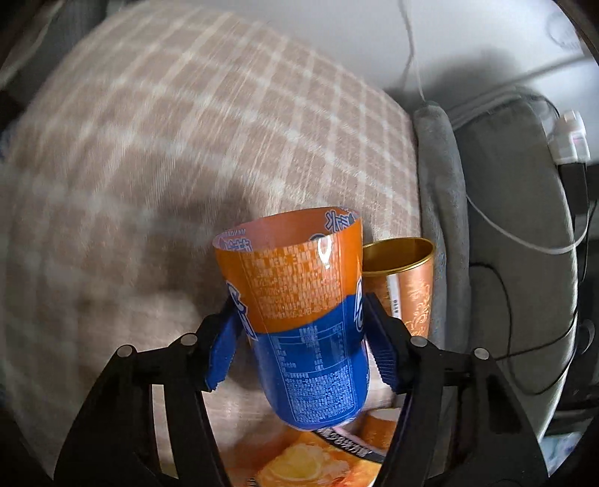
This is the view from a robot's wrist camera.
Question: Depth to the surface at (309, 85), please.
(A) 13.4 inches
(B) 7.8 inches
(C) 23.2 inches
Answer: (B)

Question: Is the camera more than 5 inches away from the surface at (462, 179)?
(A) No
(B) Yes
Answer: (B)

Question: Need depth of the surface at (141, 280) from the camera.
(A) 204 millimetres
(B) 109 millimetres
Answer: (B)

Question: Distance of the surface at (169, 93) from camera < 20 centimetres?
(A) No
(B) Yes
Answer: (B)

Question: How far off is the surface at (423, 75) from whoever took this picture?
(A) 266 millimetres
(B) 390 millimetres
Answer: (A)

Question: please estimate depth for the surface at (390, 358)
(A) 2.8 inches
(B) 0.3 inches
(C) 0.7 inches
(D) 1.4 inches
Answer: (A)

